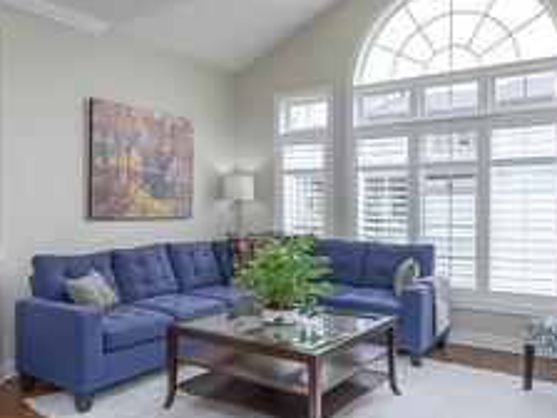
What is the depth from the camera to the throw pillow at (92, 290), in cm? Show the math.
Edges: (65, 291), (116, 291)
Physical size parallel to the image plane ≈ 35.1 cm
Size in the image = 116 - 65 = 51 px
Focal length ≈ 510 px
Depth = focal length × physical size / size in the image = 510 × 35.1 / 51 = 351.0 cm
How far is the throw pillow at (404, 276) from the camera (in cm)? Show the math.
Edges: (392, 286), (419, 266)
Physical size parallel to the image plane ≈ 28.2 cm
Size in the image = √((419 - 392)² + (286 - 266)²) = 34 px
Depth = focal length × physical size / size in the image = 510 × 28.2 / 34 = 423.0 cm
